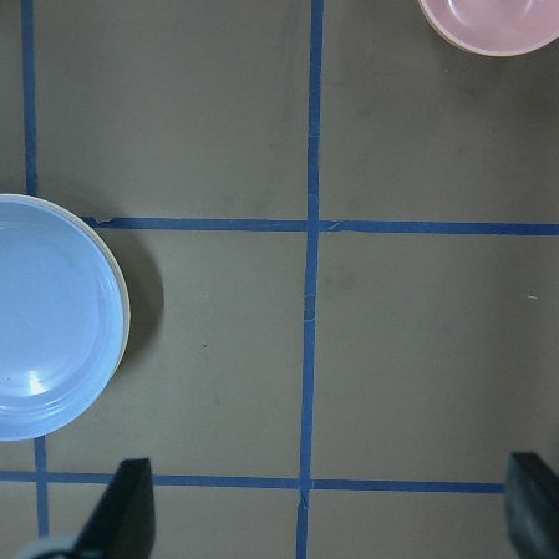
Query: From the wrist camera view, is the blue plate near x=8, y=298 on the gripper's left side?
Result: yes
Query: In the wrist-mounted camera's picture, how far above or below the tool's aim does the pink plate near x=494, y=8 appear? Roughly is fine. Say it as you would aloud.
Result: up twenty-three centimetres
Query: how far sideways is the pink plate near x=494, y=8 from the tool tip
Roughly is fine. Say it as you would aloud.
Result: right sixteen centimetres
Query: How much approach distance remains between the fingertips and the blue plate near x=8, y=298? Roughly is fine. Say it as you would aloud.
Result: thirty-six centimetres
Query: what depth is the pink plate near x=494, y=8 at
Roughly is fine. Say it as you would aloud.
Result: forty-seven centimetres
